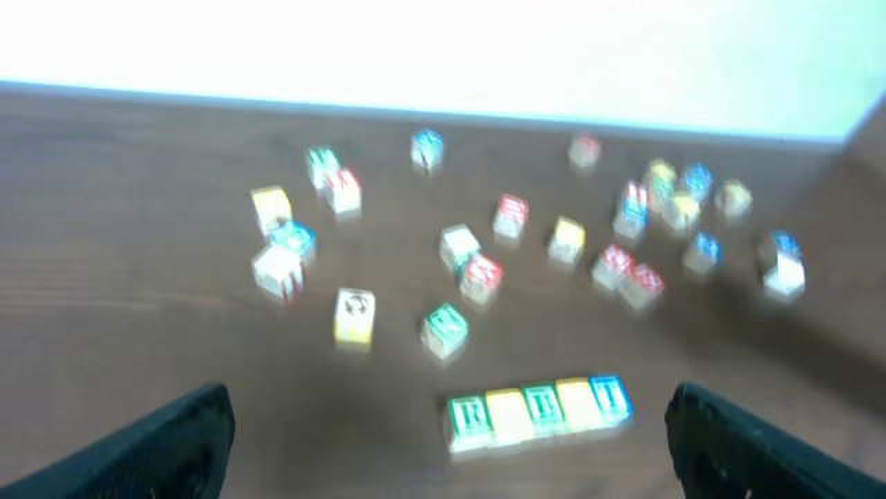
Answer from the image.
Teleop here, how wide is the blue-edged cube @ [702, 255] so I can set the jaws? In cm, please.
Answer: roughly 3.7 cm
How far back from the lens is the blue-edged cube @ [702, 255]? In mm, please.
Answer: roughly 522 mm
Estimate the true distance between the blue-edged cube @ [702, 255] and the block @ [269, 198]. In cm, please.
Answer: roughly 48.4 cm
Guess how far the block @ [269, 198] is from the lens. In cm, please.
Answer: roughly 44.4 cm
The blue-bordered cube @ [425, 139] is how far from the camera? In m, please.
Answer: roughly 0.566 m
